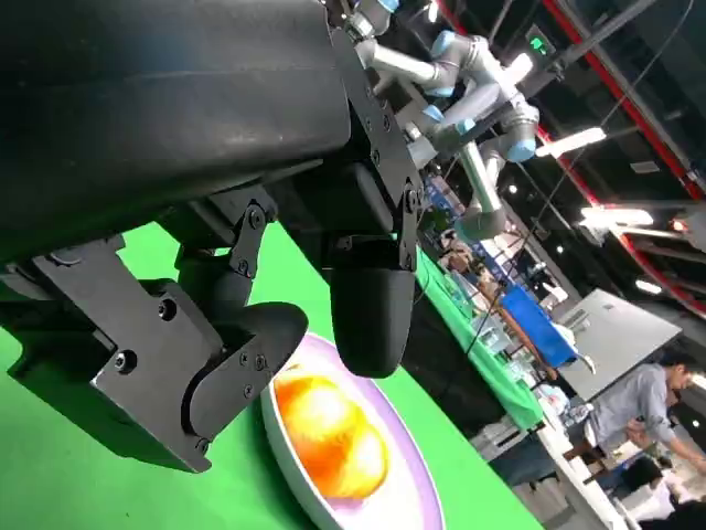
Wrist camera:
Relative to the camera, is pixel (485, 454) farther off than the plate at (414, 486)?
yep
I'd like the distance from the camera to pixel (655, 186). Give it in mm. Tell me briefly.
About 4973 mm from the camera.
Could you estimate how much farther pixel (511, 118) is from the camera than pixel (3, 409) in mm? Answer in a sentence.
That's about 1657 mm.
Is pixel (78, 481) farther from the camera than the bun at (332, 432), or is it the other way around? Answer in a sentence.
It would be the bun at (332, 432).
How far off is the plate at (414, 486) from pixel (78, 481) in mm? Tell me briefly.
Just about 283 mm.
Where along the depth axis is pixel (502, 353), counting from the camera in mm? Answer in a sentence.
It's 1153 mm away.
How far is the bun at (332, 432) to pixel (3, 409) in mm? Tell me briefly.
171 mm
